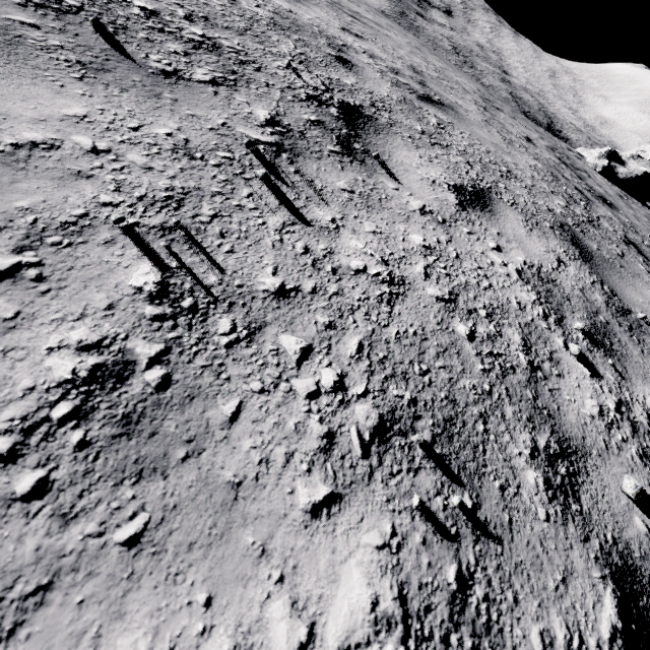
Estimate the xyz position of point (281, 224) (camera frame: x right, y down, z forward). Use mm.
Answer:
(-163, -378, 1229)

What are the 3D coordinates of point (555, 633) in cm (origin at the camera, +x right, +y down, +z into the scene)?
(52, 69, 73)

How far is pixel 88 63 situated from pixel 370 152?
56.7 inches

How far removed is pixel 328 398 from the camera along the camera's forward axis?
0.86 metres

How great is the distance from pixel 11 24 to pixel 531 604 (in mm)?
2503

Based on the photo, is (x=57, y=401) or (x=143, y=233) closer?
(x=57, y=401)

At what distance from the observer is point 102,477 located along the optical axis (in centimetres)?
57

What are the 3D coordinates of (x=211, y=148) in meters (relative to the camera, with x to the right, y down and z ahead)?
(-0.46, -0.72, 1.33)

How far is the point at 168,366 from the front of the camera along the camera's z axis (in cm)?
74

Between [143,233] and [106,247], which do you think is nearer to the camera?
[106,247]

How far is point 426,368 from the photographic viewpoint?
42.4 inches

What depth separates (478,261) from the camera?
1.74 metres

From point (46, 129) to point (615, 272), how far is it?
12.4ft

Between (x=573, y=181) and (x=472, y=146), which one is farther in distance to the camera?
(x=573, y=181)

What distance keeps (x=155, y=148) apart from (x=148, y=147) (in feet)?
0.08

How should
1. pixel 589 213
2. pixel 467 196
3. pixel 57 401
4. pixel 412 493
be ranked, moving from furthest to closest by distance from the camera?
pixel 589 213
pixel 467 196
pixel 412 493
pixel 57 401

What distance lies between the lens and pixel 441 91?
4922mm

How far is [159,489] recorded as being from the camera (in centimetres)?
60

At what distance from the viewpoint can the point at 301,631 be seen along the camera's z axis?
1.83ft

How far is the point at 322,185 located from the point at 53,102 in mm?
1012

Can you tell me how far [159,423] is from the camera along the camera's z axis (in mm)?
663

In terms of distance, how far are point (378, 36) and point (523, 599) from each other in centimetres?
806

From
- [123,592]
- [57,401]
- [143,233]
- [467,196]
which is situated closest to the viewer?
[123,592]
